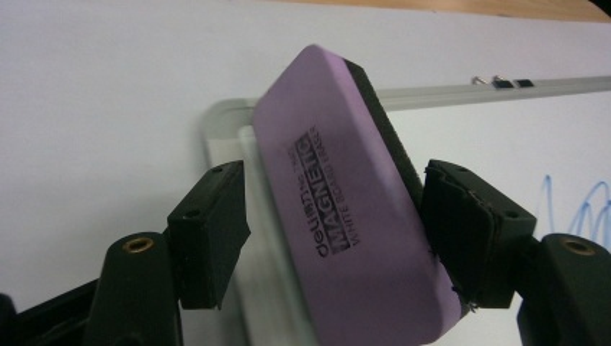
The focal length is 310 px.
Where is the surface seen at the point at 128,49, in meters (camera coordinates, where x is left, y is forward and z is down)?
(0.105, 0.185, -0.074)

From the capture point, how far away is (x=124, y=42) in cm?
18.7

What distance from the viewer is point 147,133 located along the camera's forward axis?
0.16m

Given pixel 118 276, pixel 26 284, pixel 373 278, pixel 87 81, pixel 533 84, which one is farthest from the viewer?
pixel 533 84

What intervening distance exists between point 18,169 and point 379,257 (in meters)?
0.15

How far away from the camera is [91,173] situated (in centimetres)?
14.1

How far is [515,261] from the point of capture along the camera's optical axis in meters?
0.07

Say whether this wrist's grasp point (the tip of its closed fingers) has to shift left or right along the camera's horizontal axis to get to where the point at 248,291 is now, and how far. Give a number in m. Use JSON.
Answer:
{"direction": "left", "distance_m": 0.032}

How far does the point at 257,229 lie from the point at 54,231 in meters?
0.08

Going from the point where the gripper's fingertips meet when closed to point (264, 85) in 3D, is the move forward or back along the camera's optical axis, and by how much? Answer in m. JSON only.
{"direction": "forward", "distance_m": 0.082}

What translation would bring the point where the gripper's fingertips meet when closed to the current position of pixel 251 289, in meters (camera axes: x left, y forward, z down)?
(0.031, 0.011, 0.039)

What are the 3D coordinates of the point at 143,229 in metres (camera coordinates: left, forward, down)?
(0.069, 0.133, 0.024)

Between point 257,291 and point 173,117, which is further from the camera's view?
point 173,117

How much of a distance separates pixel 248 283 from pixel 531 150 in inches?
8.20

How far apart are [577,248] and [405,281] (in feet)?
0.12

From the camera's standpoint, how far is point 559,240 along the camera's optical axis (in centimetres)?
6.4

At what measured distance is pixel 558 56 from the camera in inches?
12.48

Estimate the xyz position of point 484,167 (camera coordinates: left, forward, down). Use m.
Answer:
(-0.112, 0.195, -0.003)

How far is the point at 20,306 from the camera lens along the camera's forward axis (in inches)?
4.36

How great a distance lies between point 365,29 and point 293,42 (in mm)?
71

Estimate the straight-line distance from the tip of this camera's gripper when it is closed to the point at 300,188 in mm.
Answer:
12

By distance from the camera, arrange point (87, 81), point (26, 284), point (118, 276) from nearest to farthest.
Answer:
point (118, 276)
point (26, 284)
point (87, 81)

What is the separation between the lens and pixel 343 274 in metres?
0.09

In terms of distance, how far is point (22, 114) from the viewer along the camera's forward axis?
0.484ft

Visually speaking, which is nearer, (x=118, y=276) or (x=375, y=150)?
(x=118, y=276)

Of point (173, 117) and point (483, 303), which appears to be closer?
point (483, 303)

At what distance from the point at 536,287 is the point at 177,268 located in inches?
2.96
